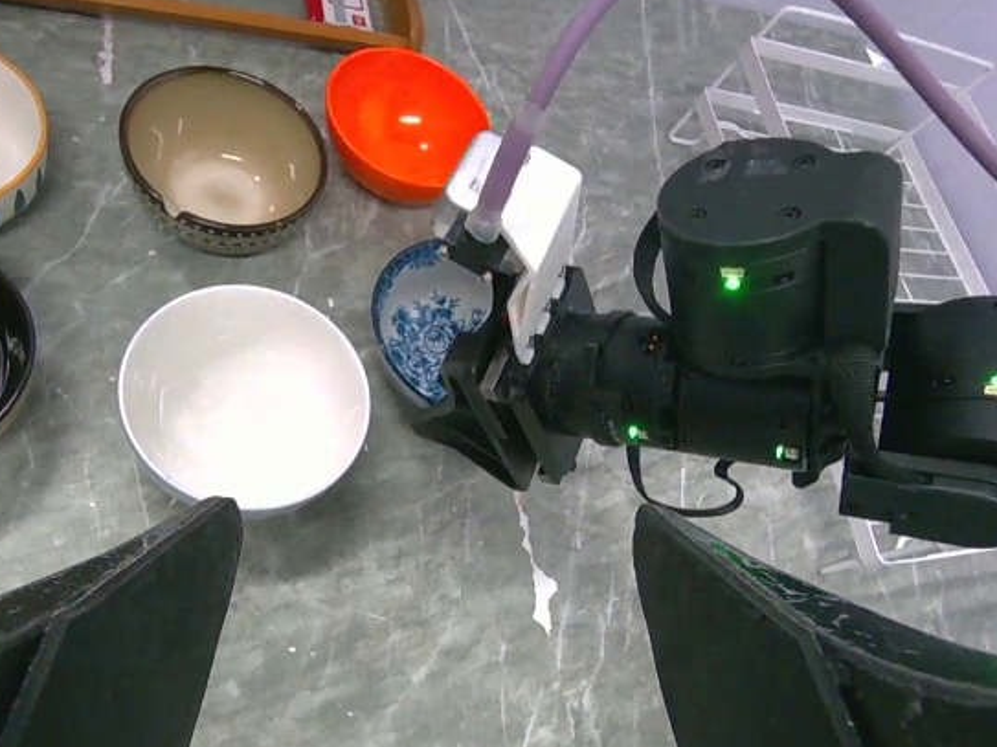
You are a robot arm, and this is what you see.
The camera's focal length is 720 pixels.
Which side of the tan bowl located at (224, 153) do I nudge, left or right, so it ends up closer to the middle of the image? Return JSON.
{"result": "left"}

Suppose the planner mirrors the frame horizontally. Which side, right or left, holds the tan bowl located at (224, 153)? Return JSON.
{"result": "right"}

